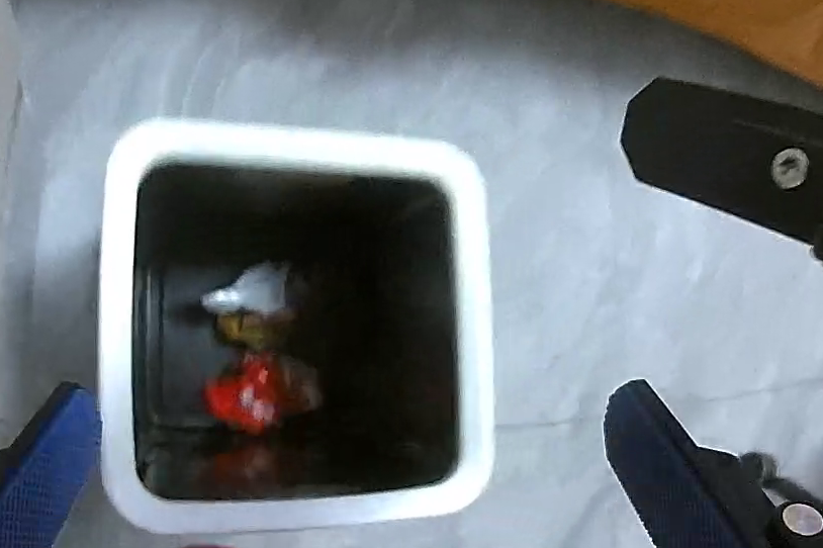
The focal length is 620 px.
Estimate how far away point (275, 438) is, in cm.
52.5
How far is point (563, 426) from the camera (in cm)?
66.8
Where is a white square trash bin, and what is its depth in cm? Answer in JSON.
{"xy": [375, 223], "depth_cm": 46.1}
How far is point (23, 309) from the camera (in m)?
0.53
